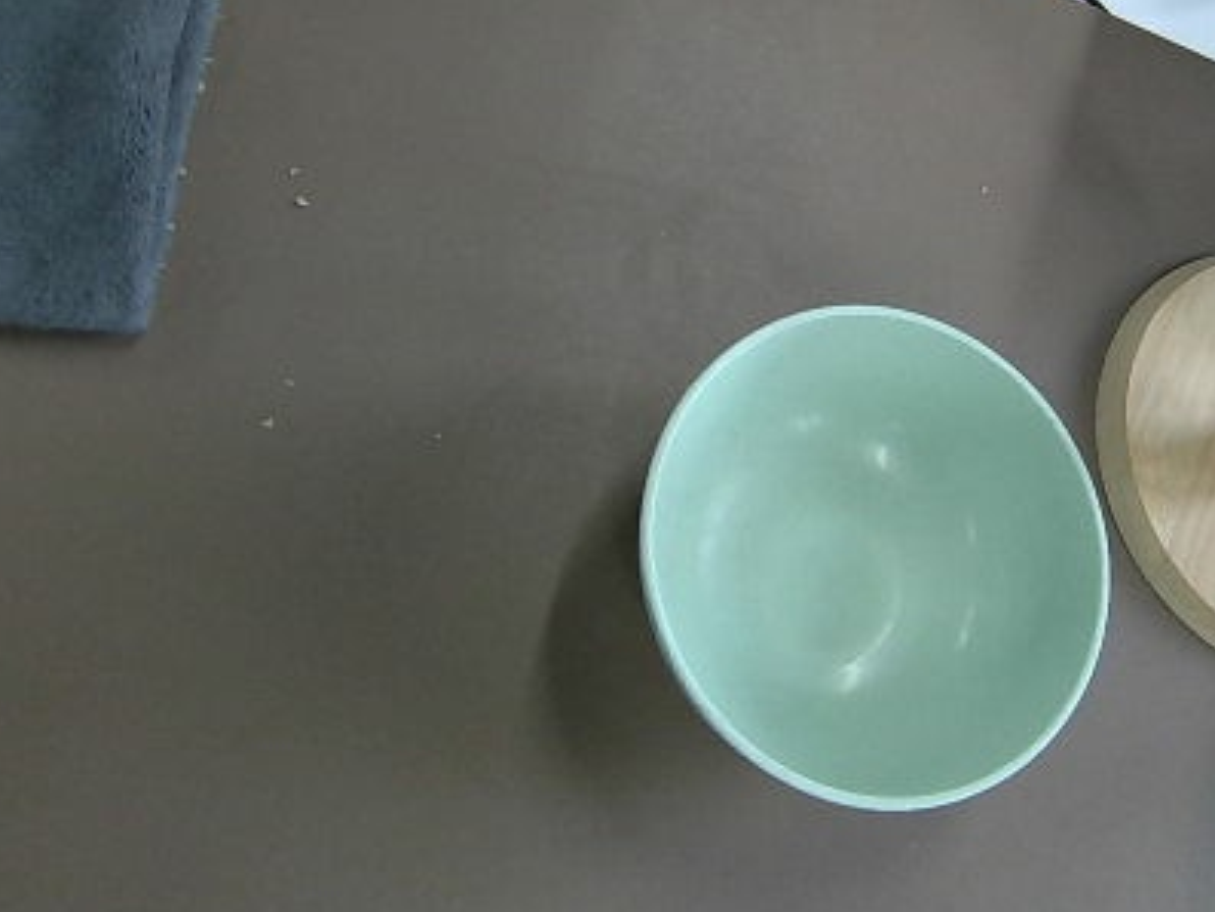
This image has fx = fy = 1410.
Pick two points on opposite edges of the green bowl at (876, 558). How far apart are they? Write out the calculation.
Actual size ≈ 13.1 cm
Opposite edges: (873, 310), (873, 806)
Size in pixels = 806 - 310 = 496 px
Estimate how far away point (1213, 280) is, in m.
0.500
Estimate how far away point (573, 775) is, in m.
0.387
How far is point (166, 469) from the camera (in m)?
0.382
